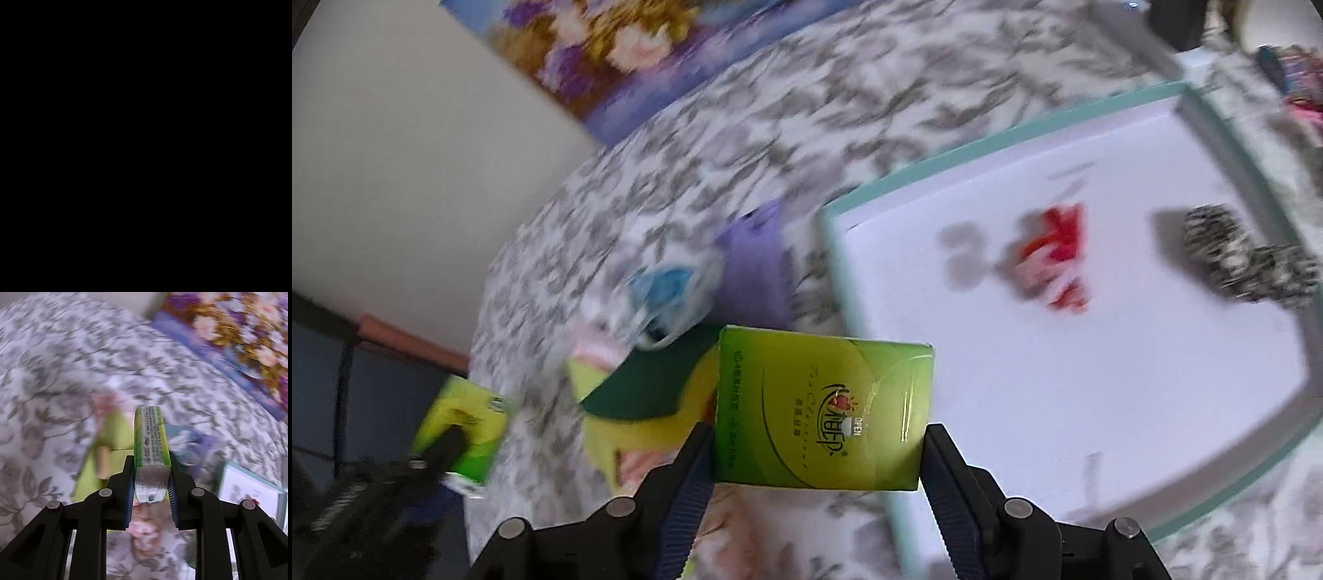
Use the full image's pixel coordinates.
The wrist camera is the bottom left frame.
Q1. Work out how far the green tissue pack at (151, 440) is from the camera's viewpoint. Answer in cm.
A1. 10.7 centimetres

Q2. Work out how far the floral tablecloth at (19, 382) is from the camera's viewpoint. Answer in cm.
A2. 26.2 centimetres

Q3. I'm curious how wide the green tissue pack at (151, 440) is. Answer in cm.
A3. 2.1 centimetres

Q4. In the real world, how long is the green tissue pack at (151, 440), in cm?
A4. 7.6 centimetres

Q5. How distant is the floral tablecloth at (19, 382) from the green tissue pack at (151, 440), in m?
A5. 0.313 metres

